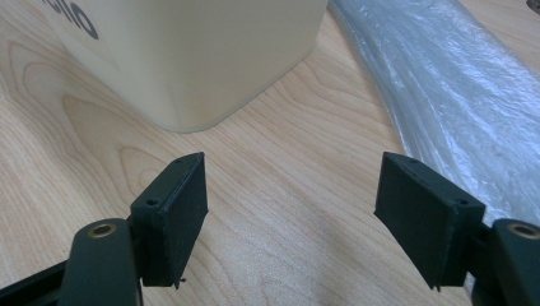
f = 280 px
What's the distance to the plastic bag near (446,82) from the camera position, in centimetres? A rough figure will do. 18 cm
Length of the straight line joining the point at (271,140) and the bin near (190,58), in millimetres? 62 mm
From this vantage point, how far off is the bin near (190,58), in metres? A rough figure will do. 0.12 m
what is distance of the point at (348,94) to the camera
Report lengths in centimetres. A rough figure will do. 18 cm
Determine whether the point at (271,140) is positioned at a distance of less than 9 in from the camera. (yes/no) Yes
